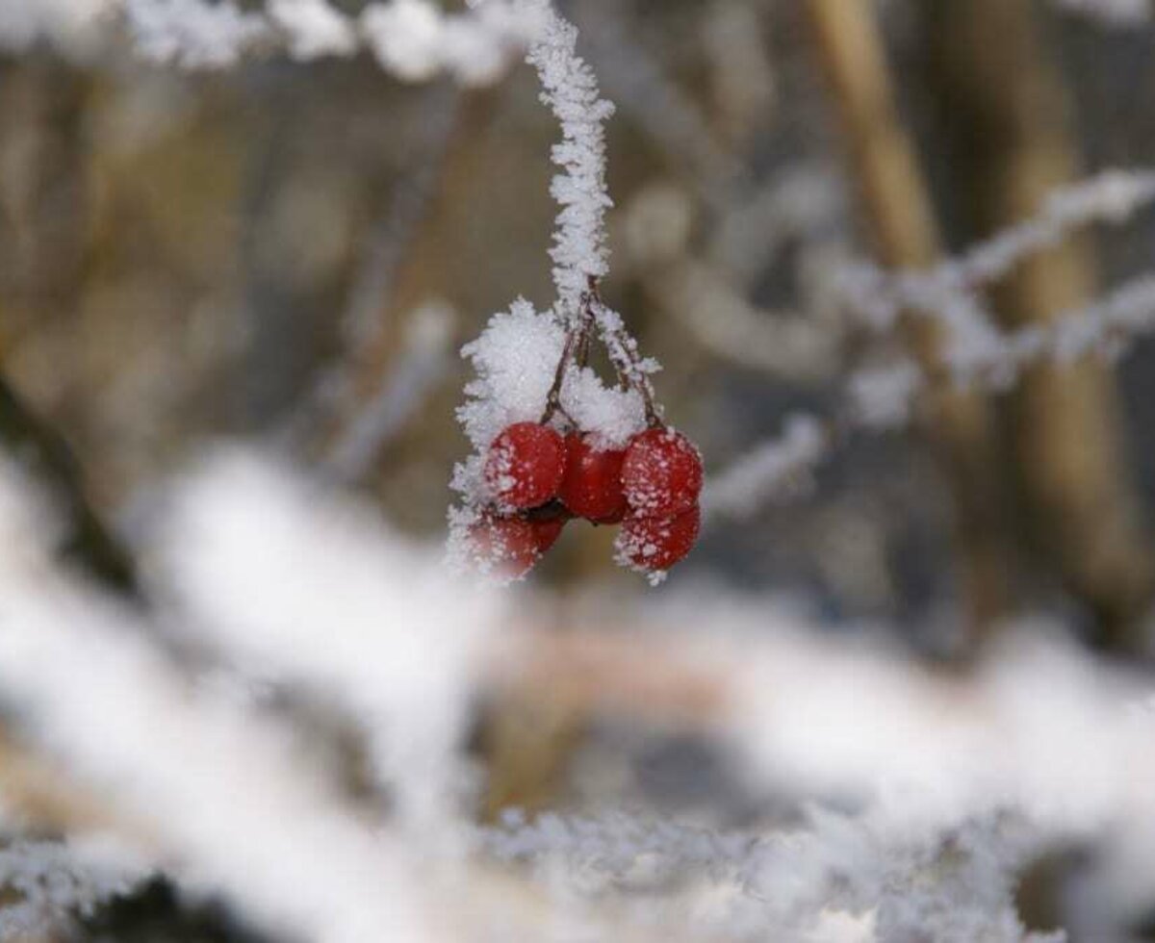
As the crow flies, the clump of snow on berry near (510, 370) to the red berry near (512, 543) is 0.02 meters.
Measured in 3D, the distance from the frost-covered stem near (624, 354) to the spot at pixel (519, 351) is 0.01 meters.
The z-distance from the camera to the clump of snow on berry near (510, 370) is 0.21 meters.
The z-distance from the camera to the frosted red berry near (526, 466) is 0.21 meters.
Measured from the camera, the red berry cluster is 0.22 meters away.
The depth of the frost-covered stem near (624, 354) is 0.21 meters.
